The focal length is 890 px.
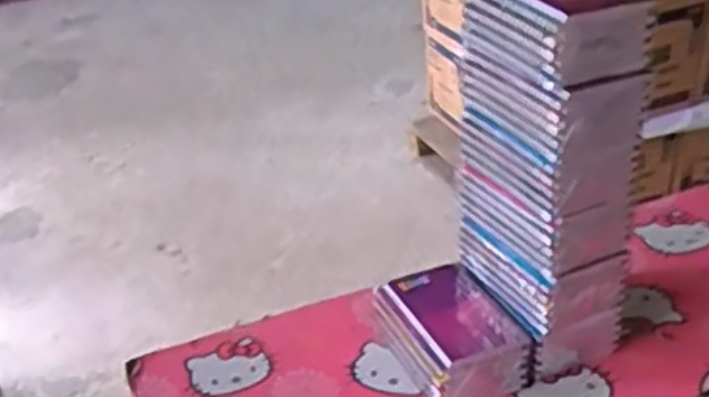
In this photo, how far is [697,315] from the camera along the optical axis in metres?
0.910

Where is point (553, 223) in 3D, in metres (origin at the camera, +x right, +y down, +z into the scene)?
(0.165, 0.021, 0.754)

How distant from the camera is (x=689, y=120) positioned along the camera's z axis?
2.378 meters

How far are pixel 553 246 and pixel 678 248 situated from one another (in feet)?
1.028

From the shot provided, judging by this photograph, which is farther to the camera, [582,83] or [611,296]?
[611,296]

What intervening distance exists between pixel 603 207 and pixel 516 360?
0.158m

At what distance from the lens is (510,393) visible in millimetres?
820

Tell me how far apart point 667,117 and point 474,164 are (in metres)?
1.714

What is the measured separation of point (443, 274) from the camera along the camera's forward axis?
2.944 feet

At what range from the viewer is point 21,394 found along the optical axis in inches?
83.35

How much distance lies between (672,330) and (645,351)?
0.147 ft

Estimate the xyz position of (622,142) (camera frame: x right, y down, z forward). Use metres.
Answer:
(0.219, -0.045, 0.753)

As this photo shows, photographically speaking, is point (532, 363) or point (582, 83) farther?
point (532, 363)

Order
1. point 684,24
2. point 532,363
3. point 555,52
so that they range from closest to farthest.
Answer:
1. point 555,52
2. point 532,363
3. point 684,24

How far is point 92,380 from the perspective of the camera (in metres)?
2.226

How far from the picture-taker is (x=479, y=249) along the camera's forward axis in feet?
2.884

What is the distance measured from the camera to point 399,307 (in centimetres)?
87.1

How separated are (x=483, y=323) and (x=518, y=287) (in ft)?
0.194

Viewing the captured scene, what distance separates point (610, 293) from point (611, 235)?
0.067 metres

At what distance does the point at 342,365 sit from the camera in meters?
0.862

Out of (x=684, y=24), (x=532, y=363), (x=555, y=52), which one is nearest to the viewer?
(x=555, y=52)

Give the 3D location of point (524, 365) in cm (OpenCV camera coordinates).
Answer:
(15.4, 15.2, 81.9)
